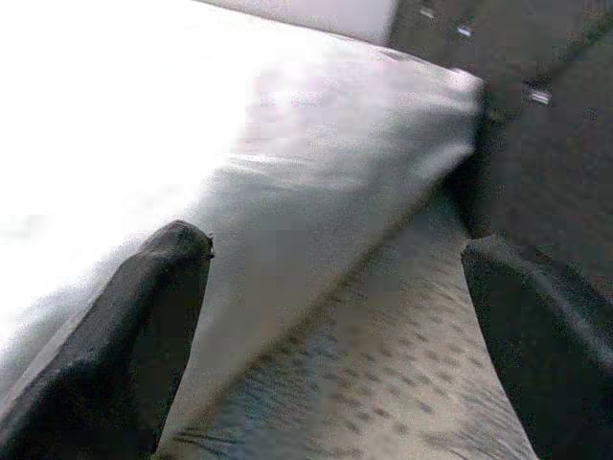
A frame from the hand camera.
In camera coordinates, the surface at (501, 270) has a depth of 3 in.
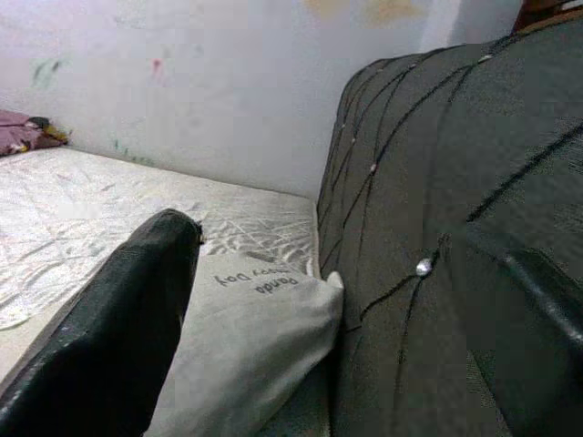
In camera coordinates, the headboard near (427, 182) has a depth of 14 in.
